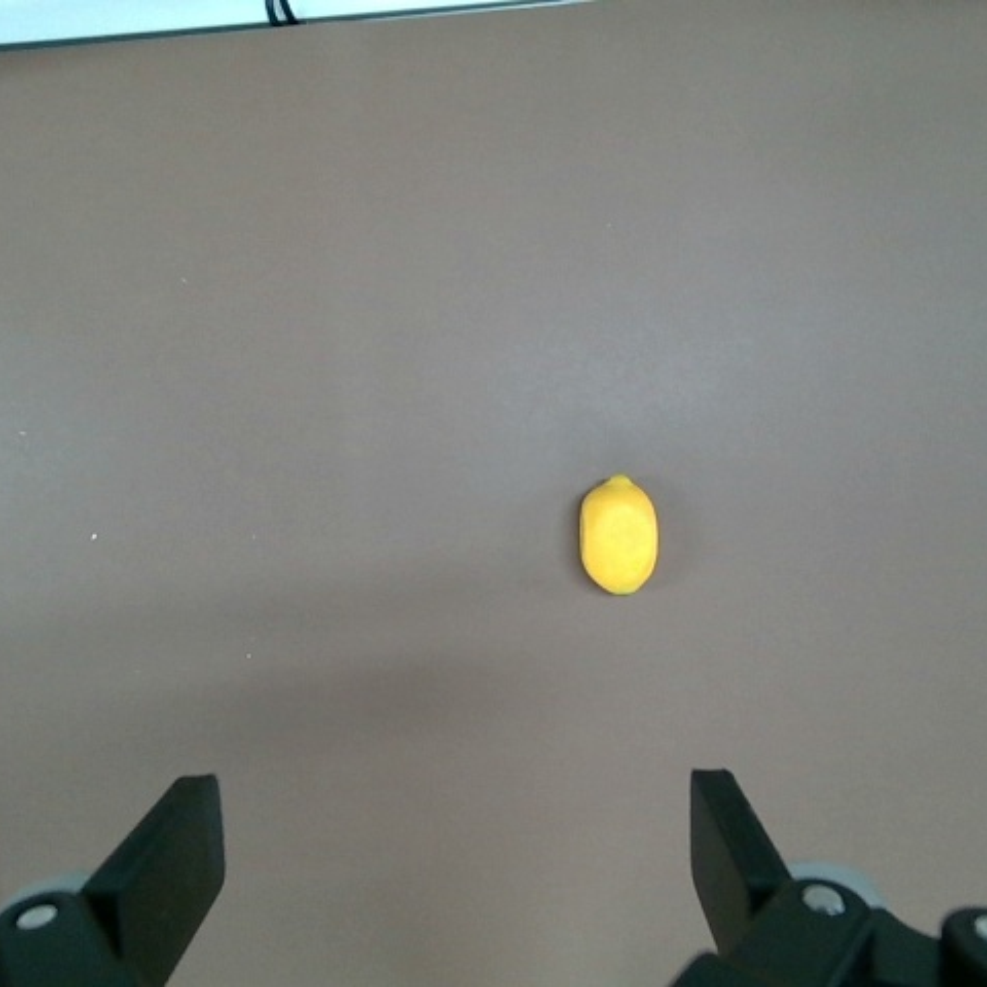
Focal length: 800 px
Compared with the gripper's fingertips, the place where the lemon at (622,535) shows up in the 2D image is higher.
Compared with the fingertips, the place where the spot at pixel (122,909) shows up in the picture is lower.
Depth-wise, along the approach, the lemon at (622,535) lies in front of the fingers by 43.1 cm.
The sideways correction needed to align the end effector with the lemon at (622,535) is 9.9 cm to the right.
